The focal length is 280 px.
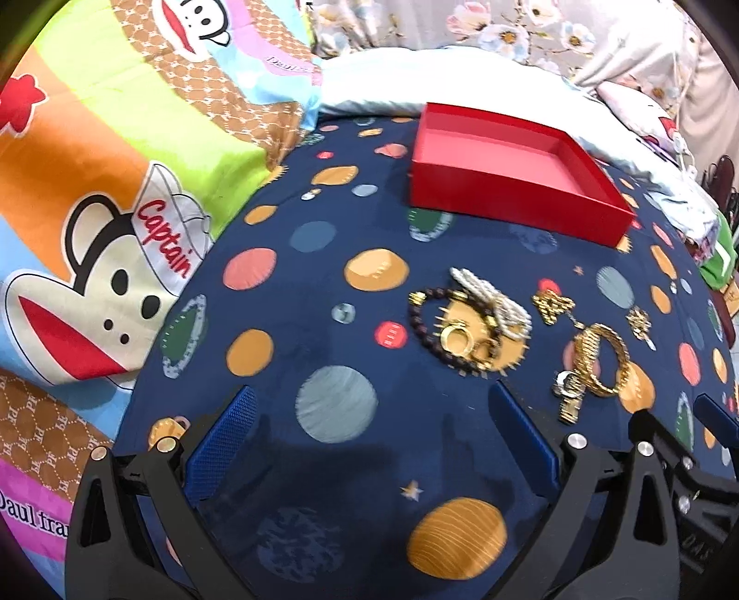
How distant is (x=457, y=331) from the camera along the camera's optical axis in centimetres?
18.4

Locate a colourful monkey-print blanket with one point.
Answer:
[116, 208]

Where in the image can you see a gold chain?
[552,305]

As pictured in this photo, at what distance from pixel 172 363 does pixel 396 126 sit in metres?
0.447

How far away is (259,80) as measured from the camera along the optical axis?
371 millimetres

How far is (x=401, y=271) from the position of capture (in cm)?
21.4

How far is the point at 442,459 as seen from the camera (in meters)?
0.135

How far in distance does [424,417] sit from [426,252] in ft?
0.427

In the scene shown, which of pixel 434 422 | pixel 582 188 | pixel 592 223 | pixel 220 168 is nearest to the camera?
pixel 434 422

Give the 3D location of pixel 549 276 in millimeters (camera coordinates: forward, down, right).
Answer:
(207, -20, 153)

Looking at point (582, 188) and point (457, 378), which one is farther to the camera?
point (582, 188)

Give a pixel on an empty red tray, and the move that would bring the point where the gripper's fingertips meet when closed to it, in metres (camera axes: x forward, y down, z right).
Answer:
[596,233], offset (0.087, -0.103, 0.233)

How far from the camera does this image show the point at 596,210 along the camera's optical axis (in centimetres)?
19.8

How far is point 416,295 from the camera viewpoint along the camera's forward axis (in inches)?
7.81

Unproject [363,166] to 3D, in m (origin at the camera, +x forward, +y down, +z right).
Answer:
(0.317, -0.161, -0.007)

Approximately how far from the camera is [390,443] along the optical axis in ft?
0.469

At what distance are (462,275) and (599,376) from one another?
13.4 centimetres

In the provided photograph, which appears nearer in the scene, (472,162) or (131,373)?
(131,373)

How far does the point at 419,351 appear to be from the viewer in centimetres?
17.6

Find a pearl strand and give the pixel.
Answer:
(497, 300)

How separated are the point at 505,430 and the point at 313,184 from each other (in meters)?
0.297
